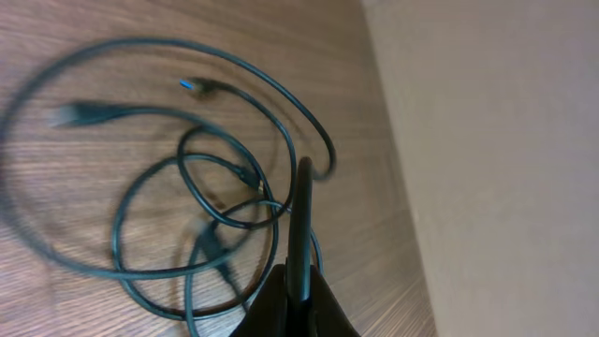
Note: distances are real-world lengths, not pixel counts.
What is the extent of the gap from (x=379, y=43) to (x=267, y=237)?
41.3cm

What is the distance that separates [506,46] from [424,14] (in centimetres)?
13.5

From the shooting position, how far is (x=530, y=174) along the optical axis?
1.345ft

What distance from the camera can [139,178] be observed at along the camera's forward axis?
22.7cm

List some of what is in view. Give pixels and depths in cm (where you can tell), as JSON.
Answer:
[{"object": "cables", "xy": [208, 86]}, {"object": "table", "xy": [356, 244], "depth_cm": 39.9}]

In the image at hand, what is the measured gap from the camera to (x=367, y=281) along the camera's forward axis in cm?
40.4

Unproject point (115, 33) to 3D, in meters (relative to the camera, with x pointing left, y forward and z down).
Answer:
(0.139, 0.232, -0.104)

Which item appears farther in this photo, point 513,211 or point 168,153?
point 513,211

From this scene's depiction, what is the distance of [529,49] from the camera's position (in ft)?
1.301

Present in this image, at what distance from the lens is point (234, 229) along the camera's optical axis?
10.84 inches

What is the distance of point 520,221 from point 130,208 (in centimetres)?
48.4

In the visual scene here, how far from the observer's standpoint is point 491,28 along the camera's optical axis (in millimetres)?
424

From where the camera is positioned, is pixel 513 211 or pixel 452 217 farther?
pixel 452 217

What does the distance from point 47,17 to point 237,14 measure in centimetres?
17.1

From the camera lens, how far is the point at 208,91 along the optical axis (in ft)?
0.923

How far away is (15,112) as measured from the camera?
0.183 metres

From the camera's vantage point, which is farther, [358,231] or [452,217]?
[452,217]

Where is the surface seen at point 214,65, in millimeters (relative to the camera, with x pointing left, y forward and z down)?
(79, 291, -98)
